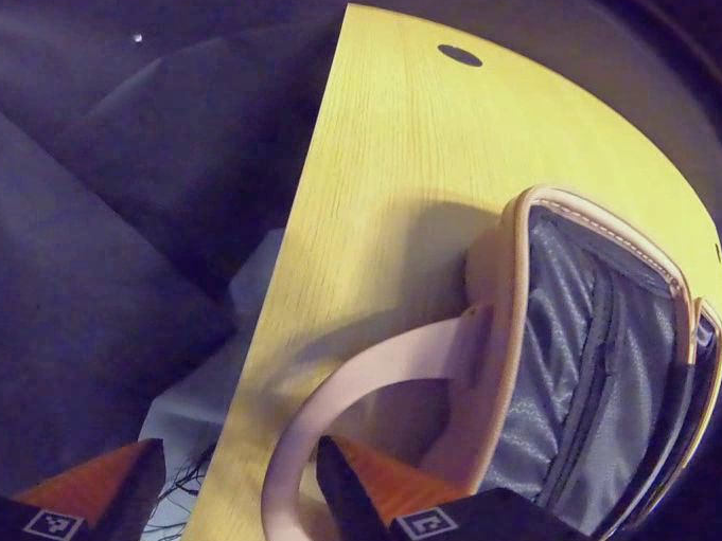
<question>what depth is the spot at pixel x=369, y=308 at</question>
<answer>around 7.1 inches</answer>
<question>depth of the spot at pixel x=120, y=481</question>
<answer>around 2.8 inches</answer>
<question>please estimate depth for the spot at pixel x=494, y=208</question>
<answer>around 8.5 inches</answer>
<question>Of the spot at pixel x=258, y=375 and the spot at pixel x=306, y=200, which sits deeper in the scene?</question>
<answer>the spot at pixel x=306, y=200</answer>
<question>what is distance of the spot at pixel x=121, y=487 to the camera</question>
<answer>around 2.7 inches</answer>
<question>Distance of the spot at pixel x=388, y=334 from camera < 10 inches? Reply YES or NO.</question>
<answer>YES</answer>
<question>Q: distance between the spot at pixel x=120, y=481 and the spot at pixel x=369, y=308?</question>
<answer>around 5.8 inches</answer>
